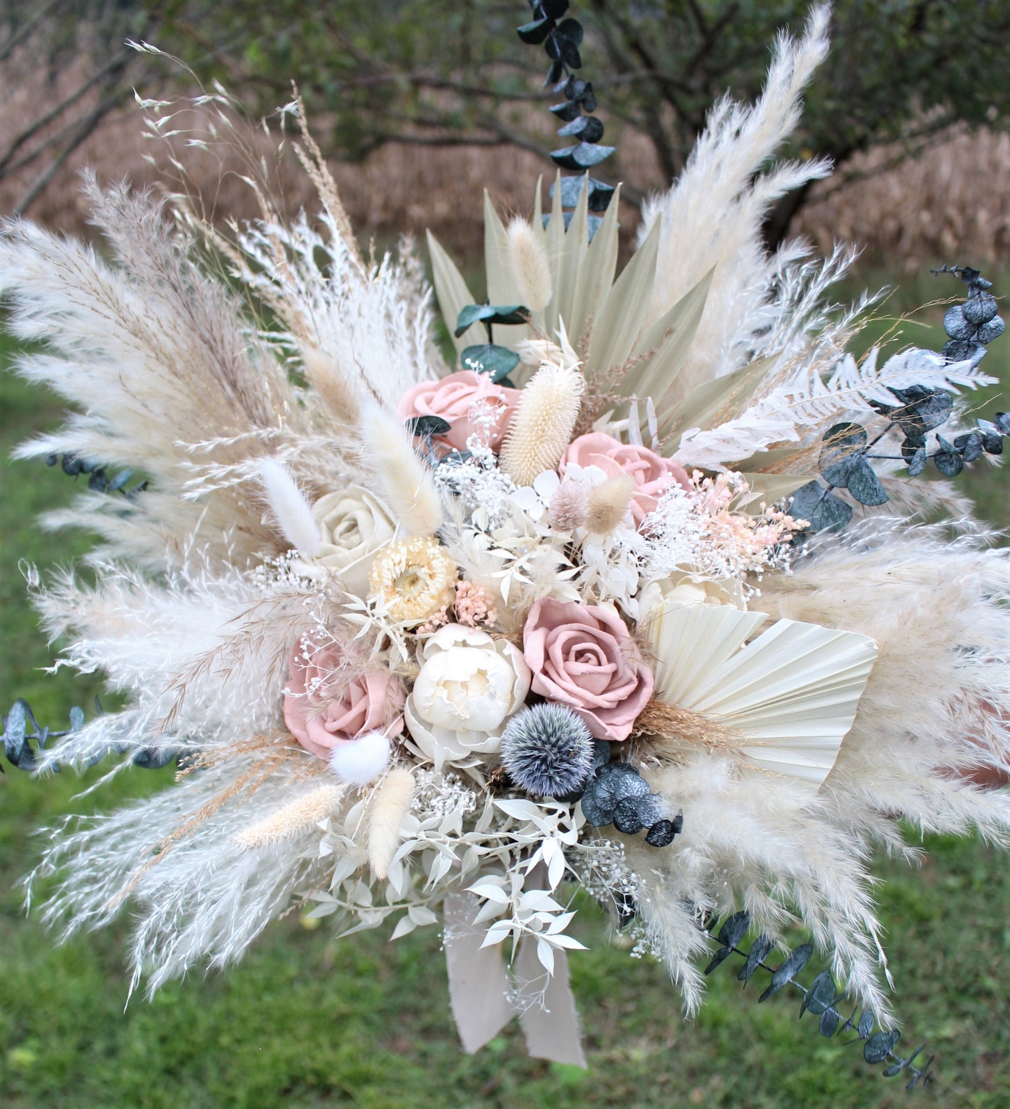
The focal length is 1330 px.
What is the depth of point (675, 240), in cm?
74.1
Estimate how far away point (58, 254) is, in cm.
64.3
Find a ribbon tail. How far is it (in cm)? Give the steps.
Location: (475, 976)
Endpoints: (458, 894), (487, 1041)
Size in pixels = sqrt((487 - 458)^2 + (1041 - 894)^2) = 150 px
Actual size ≈ 9.1 cm
Depth = focal length * actual size / size in pixels = 1330 * 9.1 / 150 = 80.7 cm
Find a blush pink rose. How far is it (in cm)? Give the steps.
Location: (587, 664)
Endpoints: (535, 604), (634, 720)
Size in pixels = sqrt((634 - 535)^2 + (720 - 604)^2) = 153 px
Actual size ≈ 7.3 cm
Depth = focal length * actual size / size in pixels = 1330 * 7.3 / 153 = 63.5 cm
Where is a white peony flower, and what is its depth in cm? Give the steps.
Location: (465, 693)
Endpoints: (435, 767), (490, 637)
Size in pixels = sqrt((490 - 435)^2 + (767 - 637)^2) = 141 px
Actual size ≈ 6.7 cm
Depth = focal length * actual size / size in pixels = 1330 * 6.7 / 141 = 63.2 cm
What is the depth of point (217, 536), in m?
0.723
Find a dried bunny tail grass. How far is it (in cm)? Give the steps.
Location: (399, 472)
Endpoints: (366, 406), (430, 535)
Size in pixels = sqrt((430 - 366)^2 + (535 - 406)^2) = 144 px
Actual size ≈ 6.7 cm
Depth = focal length * actual size / size in pixels = 1330 * 6.7 / 144 = 61.9 cm
